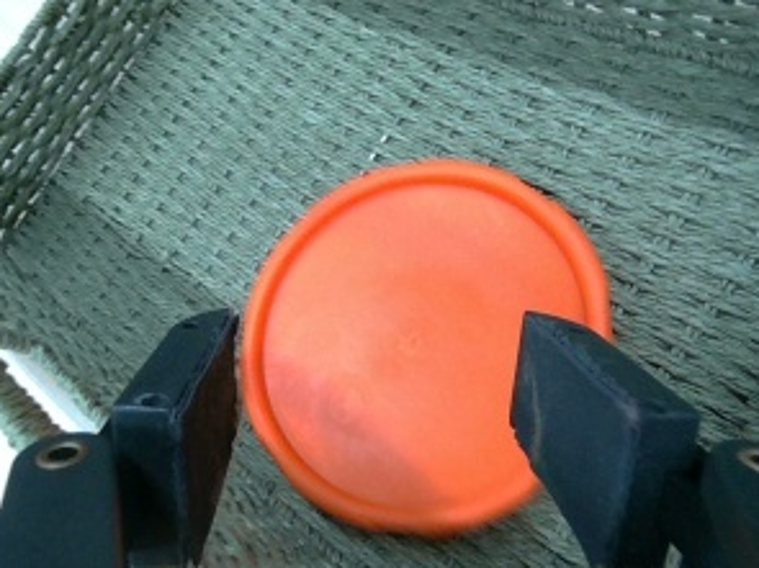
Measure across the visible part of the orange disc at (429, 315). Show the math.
Actual size ~ 15.0 cm
Opposite edges: (333, 515), (500, 171)
Size in the image = sqrt((500 - 333)**2 + (515 - 171)**2) = 382 px
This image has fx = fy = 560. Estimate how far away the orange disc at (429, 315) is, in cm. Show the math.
Depth = focal length * actual size / size in the image = 560 * 15.0 / 382 = 22.0 cm
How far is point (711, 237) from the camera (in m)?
0.208
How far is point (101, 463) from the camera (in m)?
0.066
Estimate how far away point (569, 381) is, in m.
0.084
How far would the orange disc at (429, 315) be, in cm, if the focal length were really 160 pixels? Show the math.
Depth = focal length * actual size / size in the image = 160 * 15.0 / 382 = 6.3 cm
